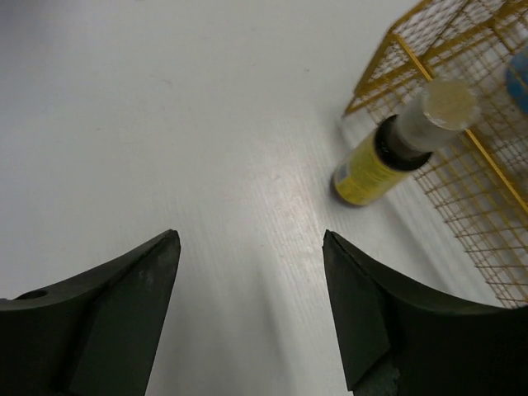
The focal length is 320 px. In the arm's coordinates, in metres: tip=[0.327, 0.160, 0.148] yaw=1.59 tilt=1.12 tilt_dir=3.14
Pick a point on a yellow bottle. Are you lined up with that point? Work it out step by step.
Yellow bottle: at (400, 146)
Where the gripper would land if lowered straight down: (250, 257)
Gap right in the image ≈ 0.081 m
Gap up in the image ≈ 0.052 m
Image right, in the arm's axes = (cos(yaw), sin(yaw)) = (cos(1.59), sin(1.59)) = (-0.019, 1.000)
Image up, in the arm's axes = (-sin(yaw), cos(yaw)) = (-1.000, -0.019)
Move = gap right × image right + gap up × image up = 0.081 × (-0.019, 1.000) + 0.052 × (-1.000, -0.019) = (-0.054, 0.080) m
New position = tip + move = (0.327, 0.160) + (-0.054, 0.080) = (0.273, 0.240) m
Distance to move = √((-0.054)² + 0.080²) = 0.097 m
Lined up (within 0.02 m)? 0.097 ≥ 0.02, so no
